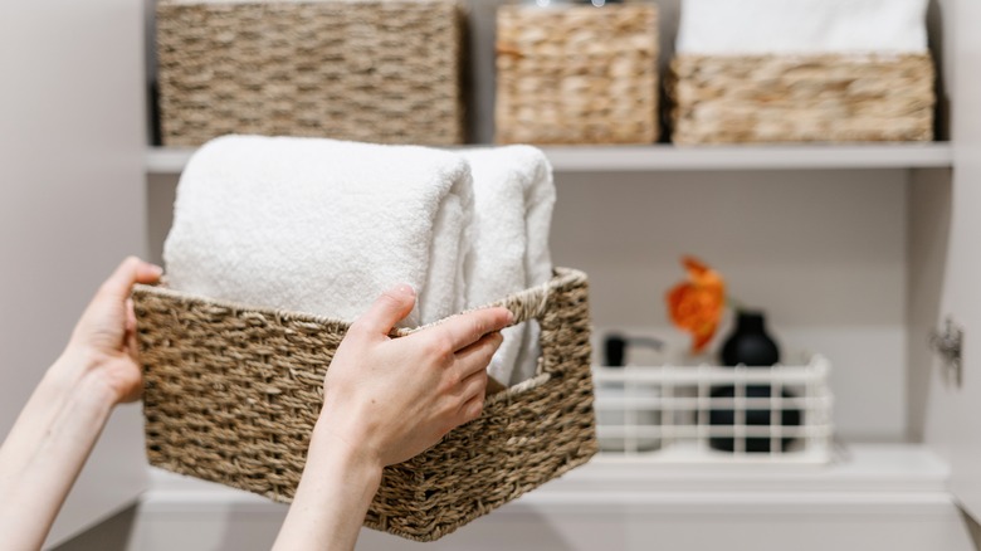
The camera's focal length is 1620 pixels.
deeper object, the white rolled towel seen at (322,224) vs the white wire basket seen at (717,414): The white wire basket
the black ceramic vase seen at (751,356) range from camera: 1.67 m
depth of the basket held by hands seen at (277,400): 1.23 m
